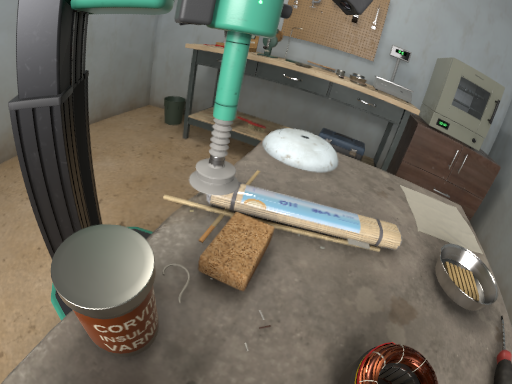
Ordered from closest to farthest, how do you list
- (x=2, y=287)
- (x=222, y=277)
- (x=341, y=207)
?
1. (x=222, y=277)
2. (x=341, y=207)
3. (x=2, y=287)

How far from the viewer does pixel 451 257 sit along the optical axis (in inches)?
16.24

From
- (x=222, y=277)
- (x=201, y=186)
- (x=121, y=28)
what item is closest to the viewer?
(x=201, y=186)

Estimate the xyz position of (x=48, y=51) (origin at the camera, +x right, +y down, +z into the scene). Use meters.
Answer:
(-0.345, -0.234, 0.300)

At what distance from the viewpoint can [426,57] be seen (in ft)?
5.902

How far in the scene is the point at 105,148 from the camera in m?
2.007

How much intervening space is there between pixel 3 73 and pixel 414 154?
325.3 cm

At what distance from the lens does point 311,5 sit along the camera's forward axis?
195.5cm

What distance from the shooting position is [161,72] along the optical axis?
2861mm

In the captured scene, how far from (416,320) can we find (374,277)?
96mm

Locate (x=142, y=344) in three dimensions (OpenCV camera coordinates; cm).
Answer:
(-10.7, 14.4, 20.5)

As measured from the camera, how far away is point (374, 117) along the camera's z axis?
7.379 ft

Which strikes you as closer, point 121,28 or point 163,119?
point 121,28

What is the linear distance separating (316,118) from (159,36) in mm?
2093

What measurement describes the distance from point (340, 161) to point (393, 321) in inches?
19.66

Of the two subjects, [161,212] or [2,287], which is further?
[161,212]

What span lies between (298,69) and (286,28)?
30.81 inches

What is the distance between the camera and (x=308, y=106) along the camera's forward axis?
2449mm

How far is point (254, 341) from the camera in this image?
251 millimetres

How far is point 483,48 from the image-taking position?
1.503 metres

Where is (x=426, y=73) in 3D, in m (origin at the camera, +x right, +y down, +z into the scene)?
(1.530, -1.063, 1.865)

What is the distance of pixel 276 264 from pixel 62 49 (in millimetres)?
502
